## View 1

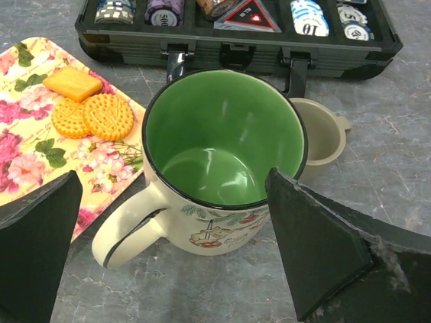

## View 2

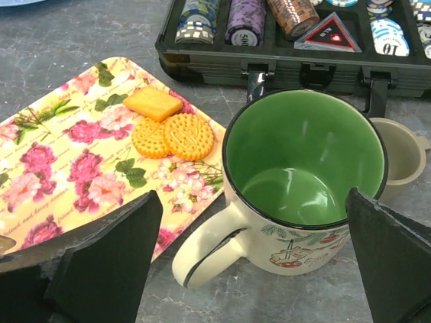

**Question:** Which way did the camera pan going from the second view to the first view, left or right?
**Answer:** right

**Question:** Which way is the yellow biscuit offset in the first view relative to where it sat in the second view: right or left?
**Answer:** left

